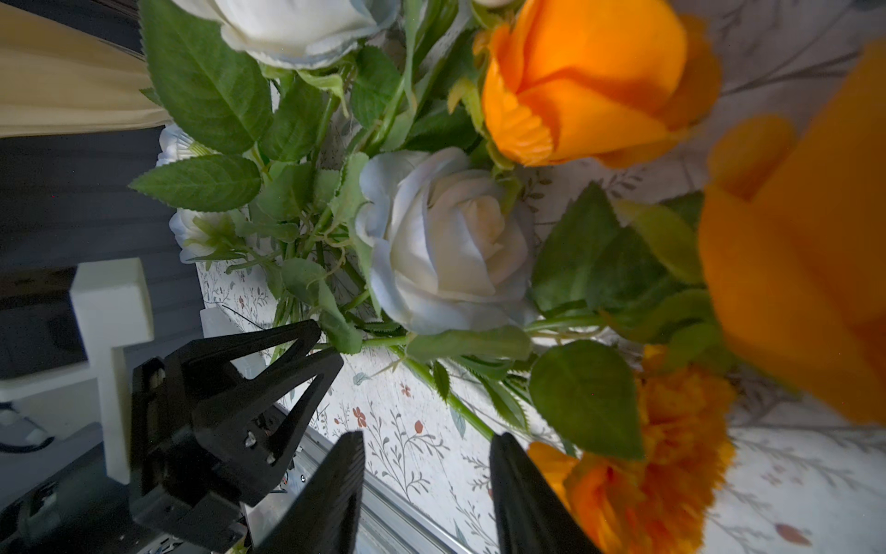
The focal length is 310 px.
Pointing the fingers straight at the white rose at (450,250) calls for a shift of 0.2 inches right and 1.9 inches up.
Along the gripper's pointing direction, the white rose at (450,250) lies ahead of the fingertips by 1.3 inches.
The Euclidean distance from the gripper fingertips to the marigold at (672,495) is 2.6 inches.
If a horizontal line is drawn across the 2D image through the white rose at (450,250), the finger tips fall below it.
